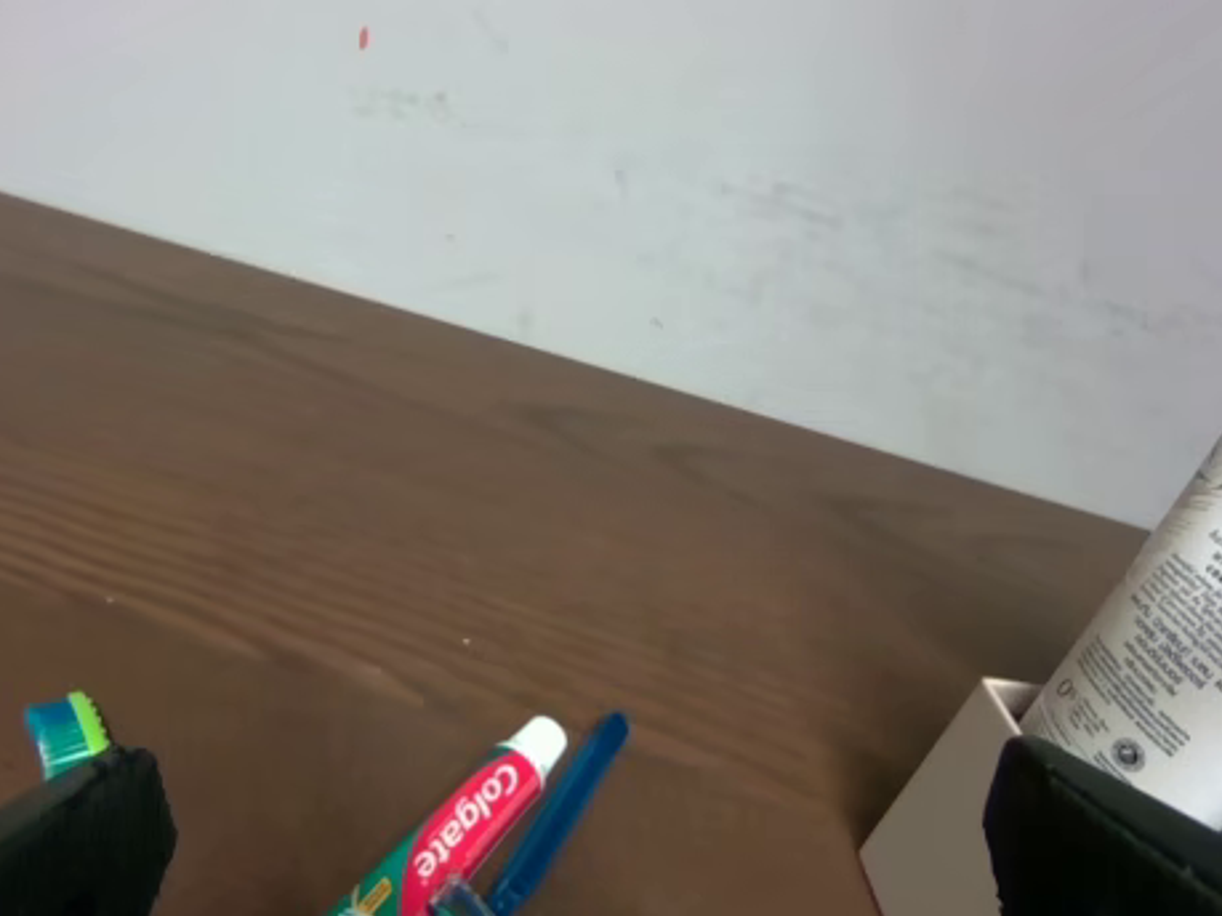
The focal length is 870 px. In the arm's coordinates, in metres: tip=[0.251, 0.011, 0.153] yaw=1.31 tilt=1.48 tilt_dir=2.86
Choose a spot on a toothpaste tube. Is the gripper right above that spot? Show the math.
Toothpaste tube: at (493, 800)
Where the gripper would land: below the picture
Gap right in the picture: about 0.022 m
Gap up in the picture: about 0.117 m
Picture right, in the arm's axes = (cos(yaw), sin(yaw)) = (cos(1.31), sin(1.31)) = (0.258, 0.966)
Picture up, in the arm's axes = (-sin(yaw), cos(yaw)) = (-0.966, 0.258)
Move = gap right * picture right + gap up * picture up = 0.022 * (0.258, 0.966) + 0.117 * (-0.966, 0.258) = (-0.107, 0.051) m
New position = tip + move = (0.251, 0.011) + (-0.107, 0.051) = (0.144, 0.062) m
Length of the move = sqrt((-0.107)^2 + 0.051^2) = 0.119 m
Lined up (within 0.02 m)? 0.119 >= 0.02, so no
